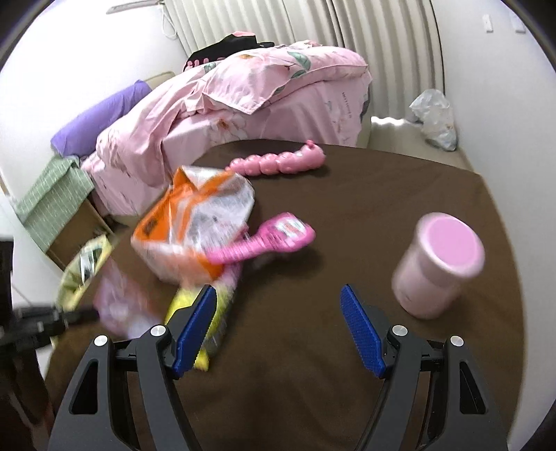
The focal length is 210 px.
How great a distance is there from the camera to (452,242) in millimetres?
103

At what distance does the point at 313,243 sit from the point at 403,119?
2.05m

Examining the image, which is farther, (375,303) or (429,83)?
(429,83)

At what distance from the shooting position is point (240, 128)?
381 millimetres

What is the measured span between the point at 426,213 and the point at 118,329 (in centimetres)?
36.6

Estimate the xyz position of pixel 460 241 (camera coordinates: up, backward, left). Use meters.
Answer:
(-0.005, -0.101, -0.116)

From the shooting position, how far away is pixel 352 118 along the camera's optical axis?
61.0 cm

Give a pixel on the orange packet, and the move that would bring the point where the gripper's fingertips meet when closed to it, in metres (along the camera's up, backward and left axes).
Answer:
(195, 226), offset (0.045, -0.078, 0.085)

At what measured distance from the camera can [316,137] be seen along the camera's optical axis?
0.38 metres

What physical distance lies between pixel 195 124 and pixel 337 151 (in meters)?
0.34

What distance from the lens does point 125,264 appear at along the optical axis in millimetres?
233

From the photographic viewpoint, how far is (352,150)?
311mm

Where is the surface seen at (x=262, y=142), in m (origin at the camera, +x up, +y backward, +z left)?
(0.170, -0.372, 0.029)

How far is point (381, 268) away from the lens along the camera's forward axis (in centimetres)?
17.2

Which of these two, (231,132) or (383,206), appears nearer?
(383,206)

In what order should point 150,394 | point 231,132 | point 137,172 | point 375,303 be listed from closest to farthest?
1. point 150,394
2. point 375,303
3. point 231,132
4. point 137,172

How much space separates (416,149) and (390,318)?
1.54 m

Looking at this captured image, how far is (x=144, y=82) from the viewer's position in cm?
148.4

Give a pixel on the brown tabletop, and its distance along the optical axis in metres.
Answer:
(347, 194), 0.245 metres
